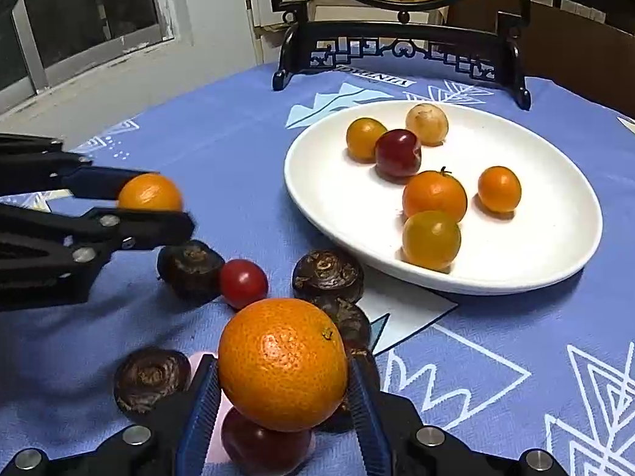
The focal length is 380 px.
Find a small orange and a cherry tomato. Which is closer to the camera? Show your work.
Small orange: pixel (150, 192), depth ~ 16.9 cm
Cherry tomato: pixel (242, 282), depth ~ 21.2 cm
Compare the depths: 16.9 < 21.2
Closer: small orange
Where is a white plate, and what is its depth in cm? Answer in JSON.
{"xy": [545, 244], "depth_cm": 22.5}
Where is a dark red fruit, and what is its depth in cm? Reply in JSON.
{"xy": [264, 449], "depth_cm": 13.6}
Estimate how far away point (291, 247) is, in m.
0.260
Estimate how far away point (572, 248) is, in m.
0.201
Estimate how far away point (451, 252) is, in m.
0.200
